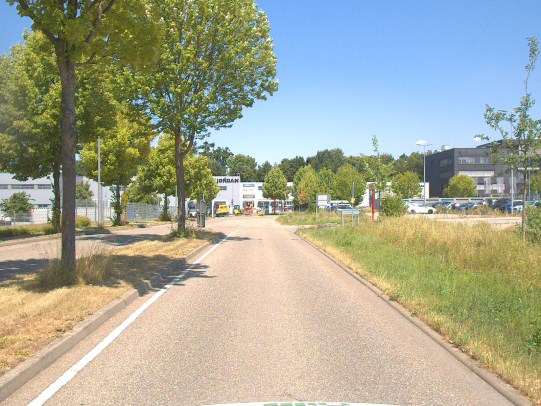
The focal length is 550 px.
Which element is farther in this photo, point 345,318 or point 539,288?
point 539,288

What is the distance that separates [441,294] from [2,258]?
38.5 ft

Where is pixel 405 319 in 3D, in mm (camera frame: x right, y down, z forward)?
(1830, 1500, 7360)

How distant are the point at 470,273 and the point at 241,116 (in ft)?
48.8

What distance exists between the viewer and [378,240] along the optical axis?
19478 mm

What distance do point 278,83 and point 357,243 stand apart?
8.02 meters

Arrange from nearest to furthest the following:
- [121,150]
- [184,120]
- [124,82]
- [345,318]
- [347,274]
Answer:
[345,318] → [347,274] → [124,82] → [184,120] → [121,150]

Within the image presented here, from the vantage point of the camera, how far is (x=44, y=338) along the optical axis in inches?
225

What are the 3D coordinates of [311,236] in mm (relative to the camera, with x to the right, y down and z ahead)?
(1962, 1537, 26206)

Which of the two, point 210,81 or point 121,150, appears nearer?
point 210,81

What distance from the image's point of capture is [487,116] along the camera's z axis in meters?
13.2

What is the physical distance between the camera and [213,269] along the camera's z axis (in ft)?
42.4

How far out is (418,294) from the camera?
834 centimetres

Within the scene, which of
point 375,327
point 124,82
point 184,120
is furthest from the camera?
point 184,120

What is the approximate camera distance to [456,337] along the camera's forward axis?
601cm

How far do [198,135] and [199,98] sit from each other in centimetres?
167

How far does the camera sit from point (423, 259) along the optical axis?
1267 centimetres

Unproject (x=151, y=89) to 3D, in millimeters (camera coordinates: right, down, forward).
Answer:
(-4104, -3754, 18963)

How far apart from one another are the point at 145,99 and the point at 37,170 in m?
7.67

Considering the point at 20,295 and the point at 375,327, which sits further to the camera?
the point at 20,295

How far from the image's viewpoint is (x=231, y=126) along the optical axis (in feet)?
71.2

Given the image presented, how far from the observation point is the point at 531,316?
20.1ft

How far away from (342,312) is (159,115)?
12.2 m
